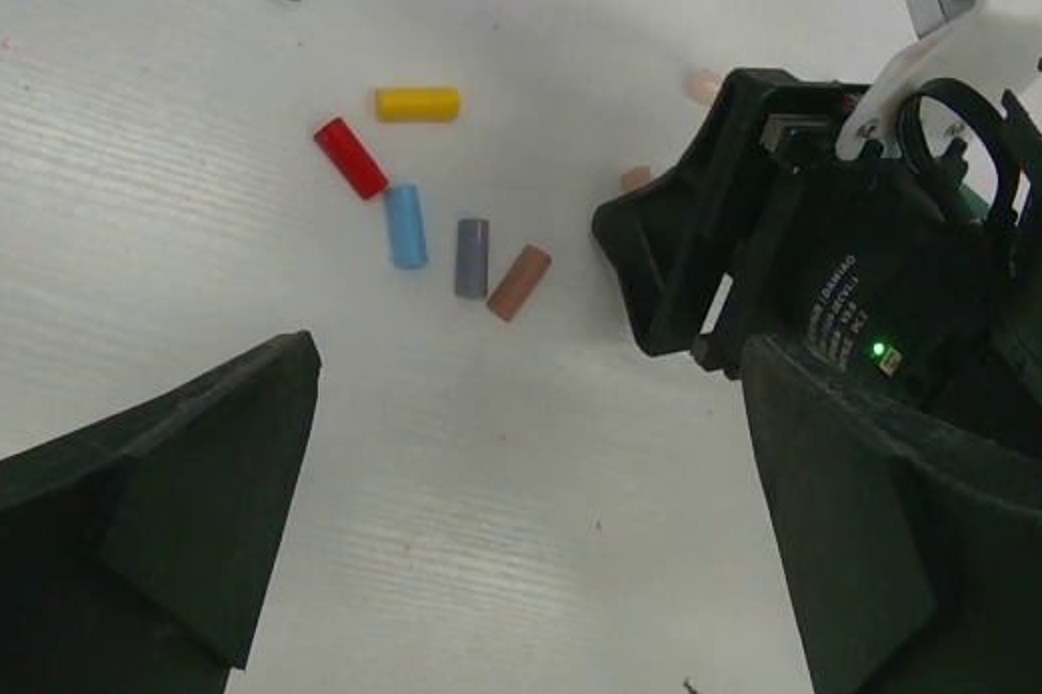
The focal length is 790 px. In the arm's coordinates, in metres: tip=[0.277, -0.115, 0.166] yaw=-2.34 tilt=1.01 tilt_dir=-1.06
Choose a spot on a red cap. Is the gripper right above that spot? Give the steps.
Red cap: at (339, 143)
Where the gripper would land: (372, 331)
Error right in the picture ≈ -0.014 m
Error up in the picture ≈ 0.070 m
Picture right, in the arm's axes = (cos(yaw), sin(yaw)) = (cos(-2.34), sin(-2.34)) = (-0.696, -0.718)
Picture up, in the arm's axes = (-sin(yaw), cos(yaw)) = (0.718, -0.696)
Move = error right × picture right + error up × picture up = -0.014 × (-0.696, -0.718) + 0.070 × (0.718, -0.696) = (0.060, -0.039) m
Target = tip + move = (0.277, -0.115) + (0.060, -0.039) = (0.337, -0.154) m
Distance to move = √(0.060² + (-0.039)²) = 0.072 m
Lined up (within 0.02 m)? 0.072 ≥ 0.02, so no
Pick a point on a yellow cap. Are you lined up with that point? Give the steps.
Yellow cap: at (397, 103)
Where the gripper would land: (372, 331)
Error right in the picture ≈ 0.006 m
Error up in the picture ≈ 0.085 m
Picture right, in the arm's axes = (cos(yaw), sin(yaw)) = (cos(-2.34), sin(-2.34)) = (-0.696, -0.718)
Picture up, in the arm's axes = (-sin(yaw), cos(yaw)) = (0.718, -0.696)
Move = error right × picture right + error up × picture up = 0.006 × (-0.696, -0.718) + 0.085 × (0.718, -0.696) = (0.057, -0.063) m
Target = tip + move = (0.277, -0.115) + (0.057, -0.063) = (0.334, -0.178) m
Distance to move = √(0.057² + (-0.063)²) = 0.085 m
Lined up (within 0.02 m)? 0.085 ≥ 0.02, so no
